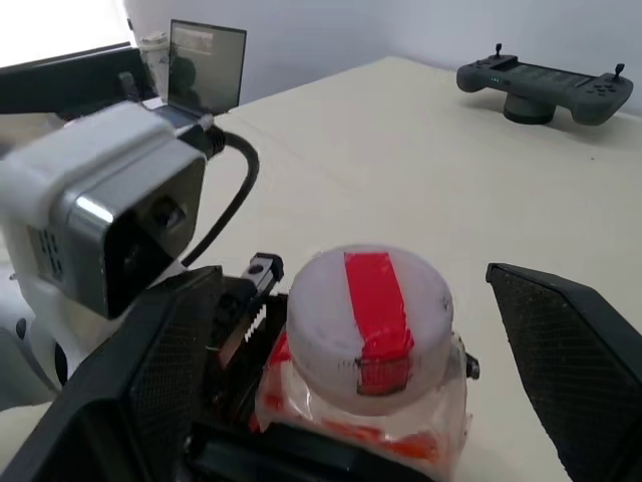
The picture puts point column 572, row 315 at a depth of 7.1 centimetres.
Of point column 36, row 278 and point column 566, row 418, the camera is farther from point column 36, row 278.
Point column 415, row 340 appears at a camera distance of 8.3 centimetres.
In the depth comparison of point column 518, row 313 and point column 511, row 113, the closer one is point column 518, row 313.
